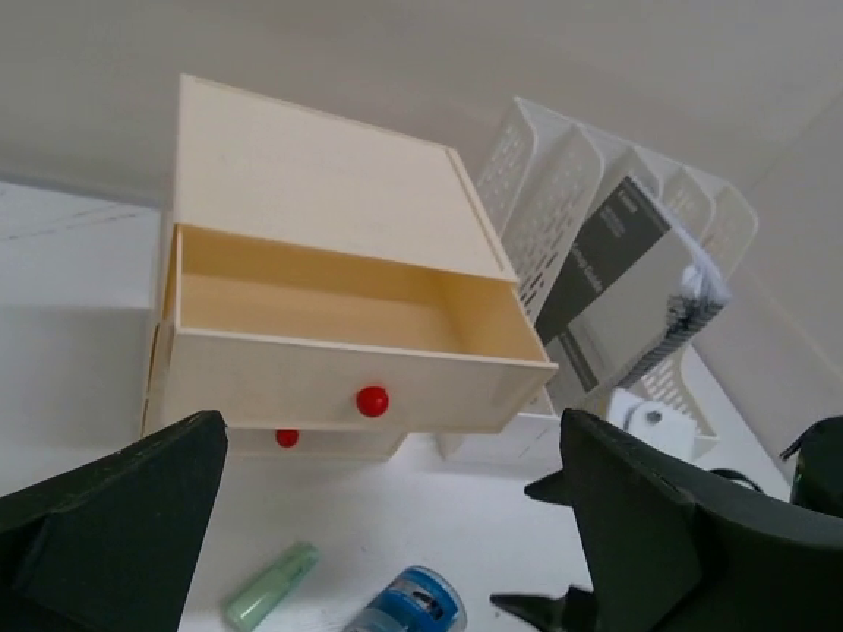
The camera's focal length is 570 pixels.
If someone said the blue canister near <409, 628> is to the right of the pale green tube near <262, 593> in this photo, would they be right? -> yes
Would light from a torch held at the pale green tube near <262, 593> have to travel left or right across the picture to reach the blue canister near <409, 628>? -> right
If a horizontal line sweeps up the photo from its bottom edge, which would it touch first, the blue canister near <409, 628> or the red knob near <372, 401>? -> the blue canister
